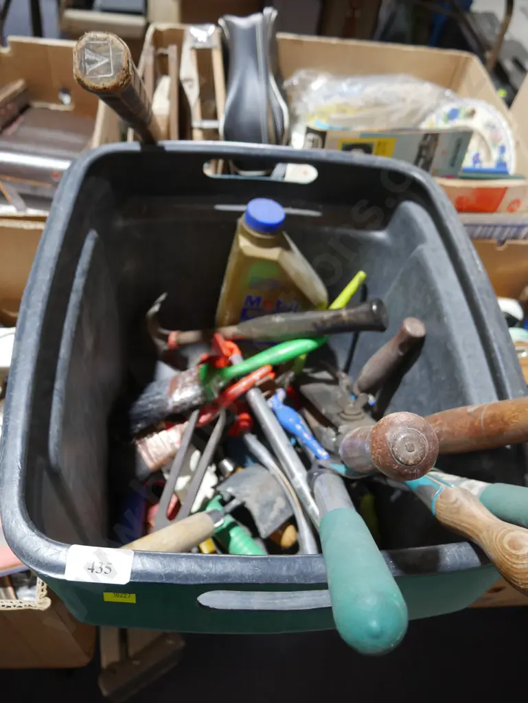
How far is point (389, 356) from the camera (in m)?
0.639
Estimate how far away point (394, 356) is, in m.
0.639
